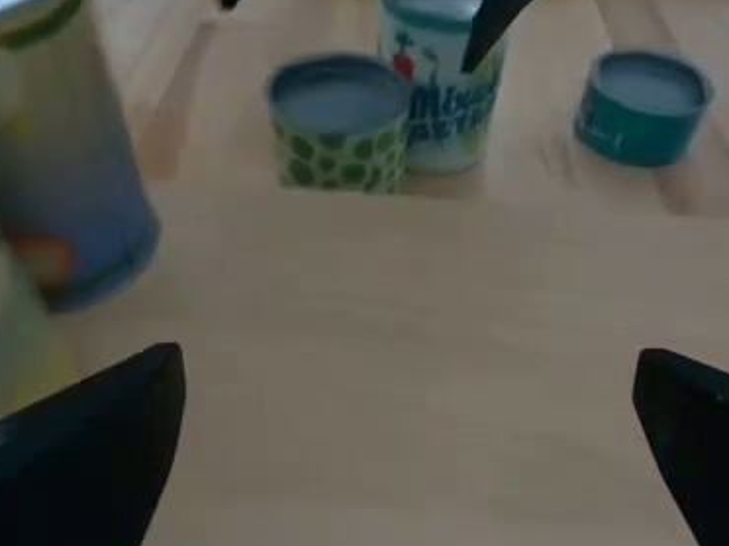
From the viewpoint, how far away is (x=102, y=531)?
0.261 ft

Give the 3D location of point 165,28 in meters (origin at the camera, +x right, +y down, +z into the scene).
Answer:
(-0.132, -0.163, 0.421)

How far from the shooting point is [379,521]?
6.49 inches

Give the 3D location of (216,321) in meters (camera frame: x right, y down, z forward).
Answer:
(-0.048, 0.016, 0.207)

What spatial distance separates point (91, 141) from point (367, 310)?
9.9 centimetres

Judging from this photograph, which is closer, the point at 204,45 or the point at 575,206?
the point at 575,206

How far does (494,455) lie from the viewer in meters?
0.178

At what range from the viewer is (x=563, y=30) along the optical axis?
1.433 ft

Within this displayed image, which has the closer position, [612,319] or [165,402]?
[165,402]

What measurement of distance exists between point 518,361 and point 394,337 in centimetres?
4.0

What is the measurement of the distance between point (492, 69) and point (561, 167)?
72mm

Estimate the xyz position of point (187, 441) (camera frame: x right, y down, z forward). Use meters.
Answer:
(-0.050, 0.047, 0.178)

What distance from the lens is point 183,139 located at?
33.7cm

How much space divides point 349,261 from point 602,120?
0.605ft

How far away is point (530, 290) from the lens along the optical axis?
0.723 ft

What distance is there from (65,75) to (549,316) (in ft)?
0.537

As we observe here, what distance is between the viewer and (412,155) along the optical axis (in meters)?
0.318

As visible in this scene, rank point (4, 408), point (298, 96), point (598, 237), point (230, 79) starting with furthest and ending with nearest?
point (230, 79) > point (298, 96) > point (598, 237) > point (4, 408)

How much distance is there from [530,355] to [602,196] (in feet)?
0.495

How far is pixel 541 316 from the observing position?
21.2 centimetres

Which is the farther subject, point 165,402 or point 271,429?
point 271,429

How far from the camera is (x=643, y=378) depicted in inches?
4.18

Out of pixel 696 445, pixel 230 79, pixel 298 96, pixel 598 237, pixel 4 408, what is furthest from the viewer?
pixel 230 79
